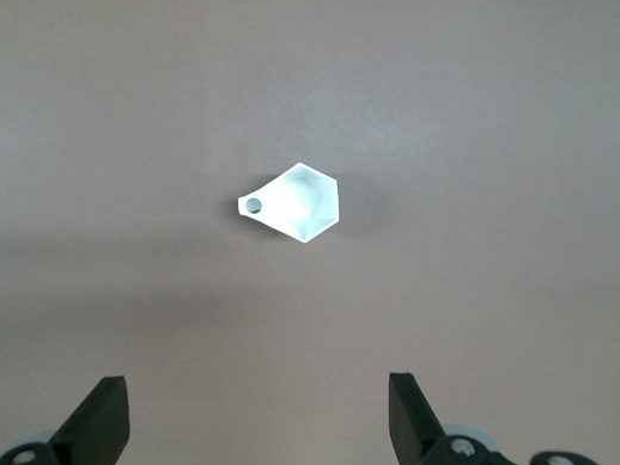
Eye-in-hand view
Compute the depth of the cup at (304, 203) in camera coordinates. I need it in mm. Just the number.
581
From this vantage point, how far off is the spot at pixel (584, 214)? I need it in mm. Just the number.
631
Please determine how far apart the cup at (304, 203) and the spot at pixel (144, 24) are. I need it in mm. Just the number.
296
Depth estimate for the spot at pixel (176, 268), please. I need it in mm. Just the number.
593
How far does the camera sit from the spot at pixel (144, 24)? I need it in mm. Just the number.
547
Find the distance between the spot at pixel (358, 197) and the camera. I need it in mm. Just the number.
602
